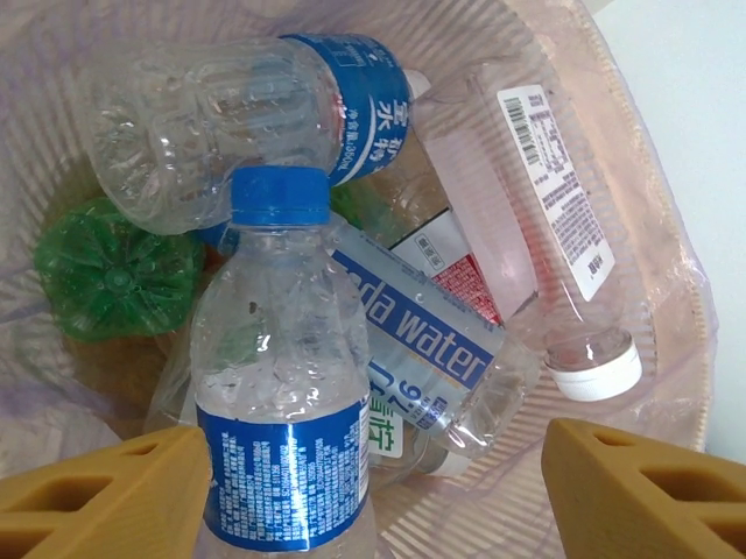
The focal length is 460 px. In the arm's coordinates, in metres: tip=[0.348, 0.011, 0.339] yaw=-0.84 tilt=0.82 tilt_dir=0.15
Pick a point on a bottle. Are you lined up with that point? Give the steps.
Bottle: at (278, 354)
Spot straight below the gripper: (307, 424)
Error right in the picture ~ -0.008 m
Error up in the picture ~ 0.018 m
Picture right, in the arm's axes = (cos(yaw), sin(yaw)) = (cos(-0.84), sin(-0.84)) = (0.667, -0.745)
Picture up, in the arm's axes = (-sin(yaw), cos(yaw)) = (0.745, 0.667)
Move = error right * picture right + error up * picture up = -0.008 * (0.667, -0.745) + 0.018 * (0.745, 0.667) = (0.008, 0.018) m
New position = tip + move = (0.348, 0.011) + (0.008, 0.018) = (0.356, 0.029) m
Length of the move = sqrt(0.008**2 + 0.018**2) = 0.01970 m
Lined up (within 0.02 m)? 0.01970 < 0.02, so yes
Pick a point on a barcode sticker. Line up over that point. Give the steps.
Barcode sticker: at (525, 105)
Spot straight below the gripper: (307, 424)
Error right in the picture ~ 0.096 m
Error up in the picture ~ 0.126 m
Picture right, in the arm's axes = (cos(yaw), sin(yaw)) = (cos(-0.84), sin(-0.84)) = (0.667, -0.745)
Picture up, in the arm's axes = (-sin(yaw), cos(yaw)) = (0.745, 0.667)
Move = error right * picture right + error up * picture up = 0.096 * (0.667, -0.745) + 0.126 * (0.745, 0.667) = (0.158, 0.013) m
New position = tip + move = (0.348, 0.011) + (0.158, 0.013) = (0.506, 0.024) m
Length of the move = sqrt(0.158**2 + 0.013**2) = 0.159 m
Lined up to begin with (within 0.02 m)? 0.159 >= 0.02, so no
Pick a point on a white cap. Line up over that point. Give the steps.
White cap: at (607, 381)
Spot straight below the gripper: (307, 424)
Error right in the picture ~ 0.140 m
Error up in the picture ~ 0.010 m
Picture right, in the arm's axes = (cos(yaw), sin(yaw)) = (cos(-0.84), sin(-0.84)) = (0.667, -0.745)
Picture up, in the arm's axes = (-sin(yaw), cos(yaw)) = (0.745, 0.667)
Move = error right * picture right + error up * picture up = 0.140 * (0.667, -0.745) + 0.010 * (0.745, 0.667) = (0.101, -0.098) m
New position = tip + move = (0.348, 0.011) + (0.101, -0.098) = (0.449, -0.087) m
Length of the move = sqrt(0.101**2 + (-0.098)**2) = 0.141 m
Lined up to begin with (within 0.02 m)? 0.141 >= 0.02, so no
